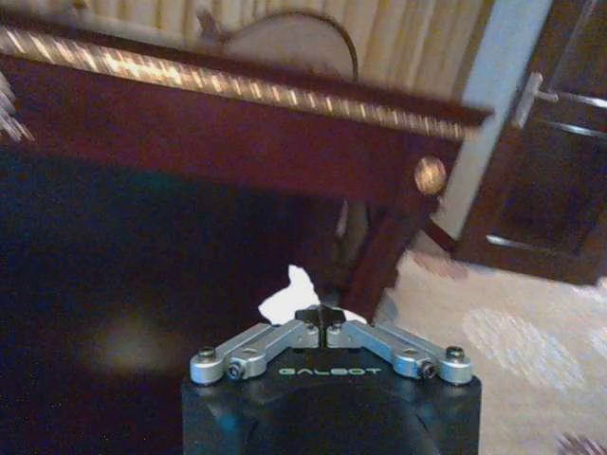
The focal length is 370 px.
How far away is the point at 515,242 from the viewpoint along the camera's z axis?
6.293 ft

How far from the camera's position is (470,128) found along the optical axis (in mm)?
524

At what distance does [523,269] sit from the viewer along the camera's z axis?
1.973 meters

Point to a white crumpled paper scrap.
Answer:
(291, 301)

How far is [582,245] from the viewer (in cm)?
192.3

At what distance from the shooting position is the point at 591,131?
1.696 meters
